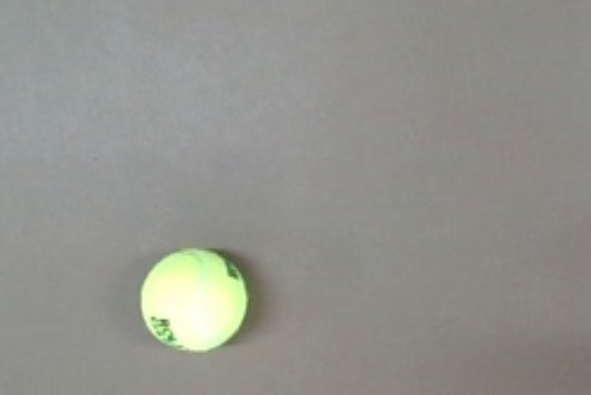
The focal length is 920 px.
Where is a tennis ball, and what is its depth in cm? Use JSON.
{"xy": [197, 289], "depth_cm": 59.3}
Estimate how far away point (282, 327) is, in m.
0.649
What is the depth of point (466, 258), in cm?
64.5
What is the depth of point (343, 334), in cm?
65.0
